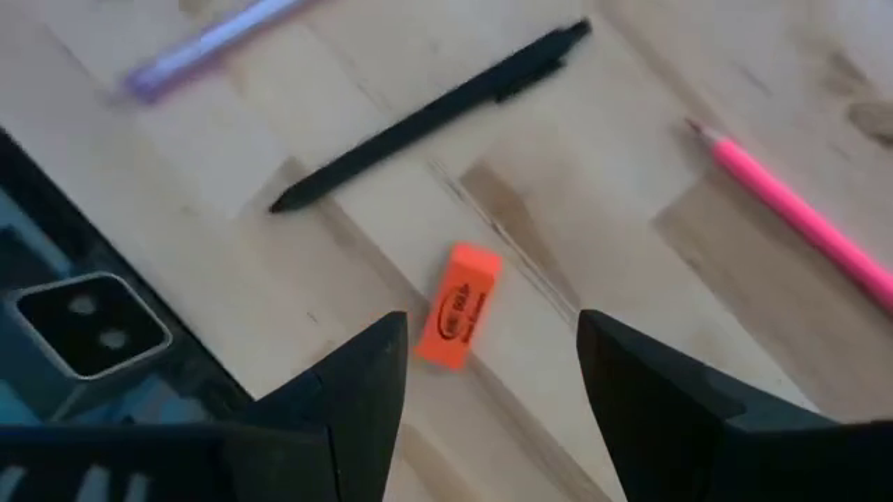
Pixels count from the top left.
The arm's lateral step to align the jaws with the orange eraser is 0.8 centimeters to the left.
In the wrist camera view, aligning the jaws with the black pen takes a move of 1.9 centimeters to the left and 4.2 centimeters up.
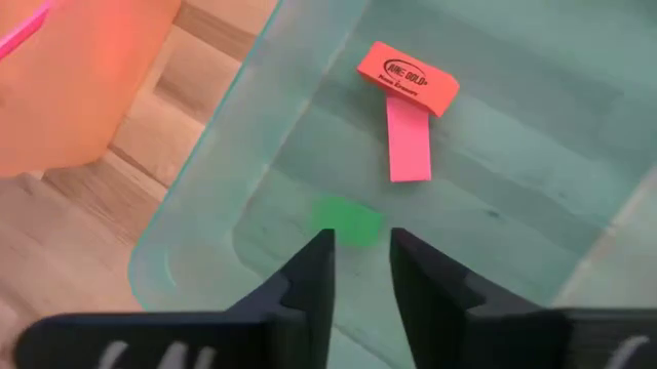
The arm's lateral step to align the jaws with the green eraser is 0.2 centimeters to the left.
In the wrist camera view, aligning the jaws with the mint-green bin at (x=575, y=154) takes a move of 11.2 centimeters to the right and 1.1 centimeters up.
